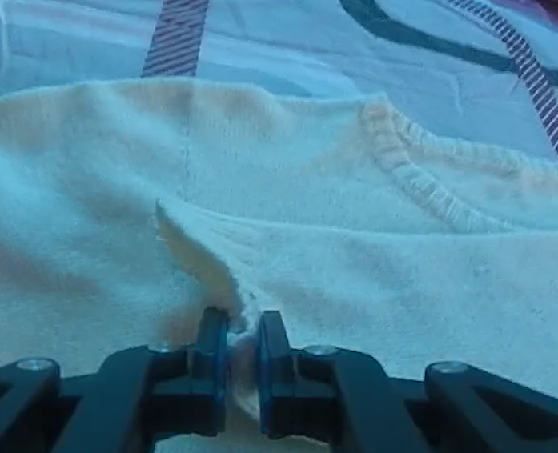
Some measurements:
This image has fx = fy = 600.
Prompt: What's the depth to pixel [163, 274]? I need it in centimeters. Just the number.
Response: 19.2

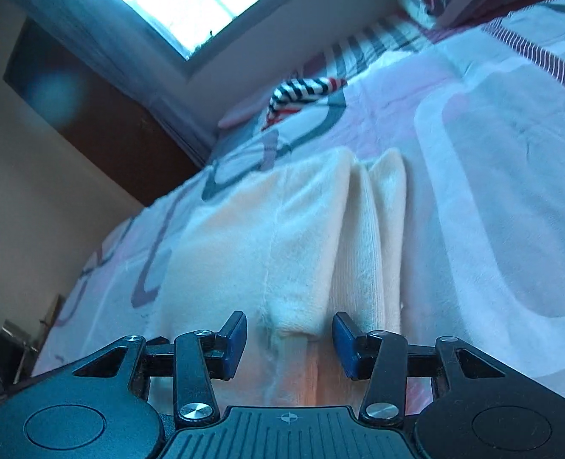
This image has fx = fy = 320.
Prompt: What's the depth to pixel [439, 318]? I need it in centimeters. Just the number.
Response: 13.8

